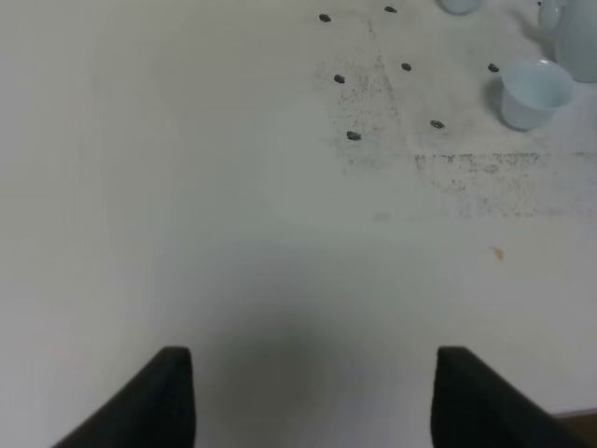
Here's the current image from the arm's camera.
1. How big is the sideways gap from the hand to the teapot at (569, 21), and which way? No need to be exact. Say it as you would aloud.
Twenty-one centimetres to the right.
2. How deep is the teapot at (569, 21) relative to the fingertips, in the gripper's pointing direction? No need to be exact. Say it as you would aloud.
Thirty-nine centimetres.
